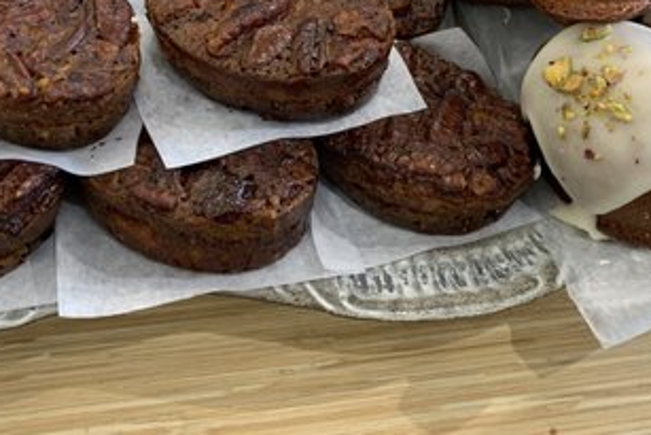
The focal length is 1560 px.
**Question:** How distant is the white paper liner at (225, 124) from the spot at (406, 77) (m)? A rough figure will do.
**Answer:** 0.07

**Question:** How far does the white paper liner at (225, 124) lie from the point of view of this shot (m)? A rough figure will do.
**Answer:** 0.53

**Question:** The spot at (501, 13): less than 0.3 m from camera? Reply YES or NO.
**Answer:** NO

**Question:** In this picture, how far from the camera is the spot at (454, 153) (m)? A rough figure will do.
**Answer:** 0.55

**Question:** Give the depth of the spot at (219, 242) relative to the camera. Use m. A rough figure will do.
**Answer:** 0.52

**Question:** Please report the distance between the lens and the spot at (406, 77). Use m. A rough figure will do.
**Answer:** 0.56

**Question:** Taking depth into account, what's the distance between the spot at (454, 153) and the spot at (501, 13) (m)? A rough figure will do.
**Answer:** 0.08

